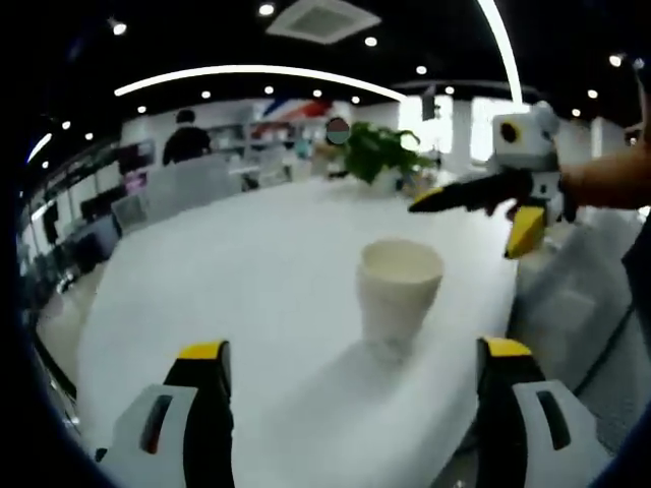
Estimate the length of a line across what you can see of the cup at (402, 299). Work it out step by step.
Actual span ≈ 6.3 cm
Endpoints: (357, 287), (430, 307)
Span in the image = √((430 - 357)² + (307 - 287)²) = 76 px
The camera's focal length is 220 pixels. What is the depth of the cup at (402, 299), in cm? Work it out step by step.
Depth = focal length · actual span / span in the image = 220 · 6.3 / 76 = 18.2 cm
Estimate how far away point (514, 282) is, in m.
0.312
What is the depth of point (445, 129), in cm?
459.6
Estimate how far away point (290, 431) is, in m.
0.135
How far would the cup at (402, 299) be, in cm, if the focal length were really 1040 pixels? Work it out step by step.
Depth = focal length · actual span / span in the image = 1040 · 6.3 / 76 = 86.2 cm
